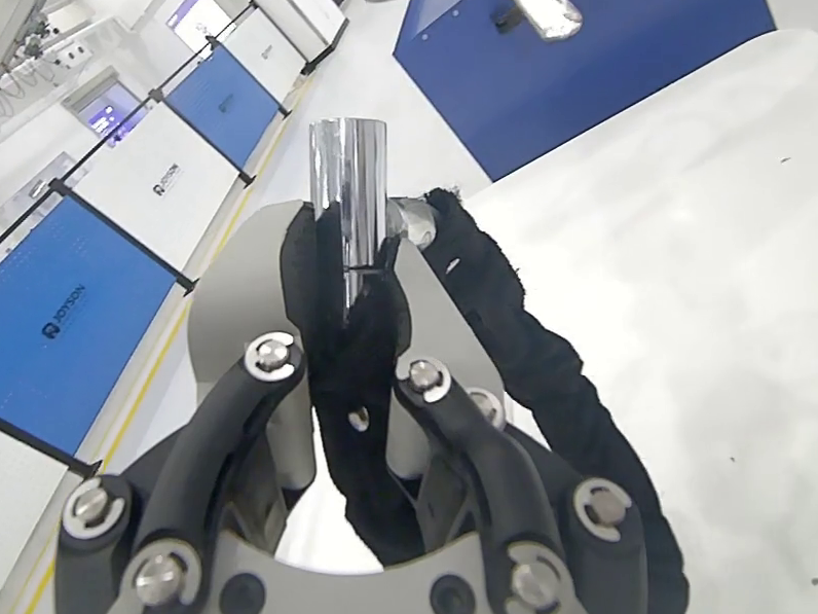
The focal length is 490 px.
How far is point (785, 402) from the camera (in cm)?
29.3
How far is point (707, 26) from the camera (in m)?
0.586
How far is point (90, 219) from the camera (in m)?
3.296
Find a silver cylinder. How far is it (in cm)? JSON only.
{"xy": [348, 151], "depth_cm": 12.2}
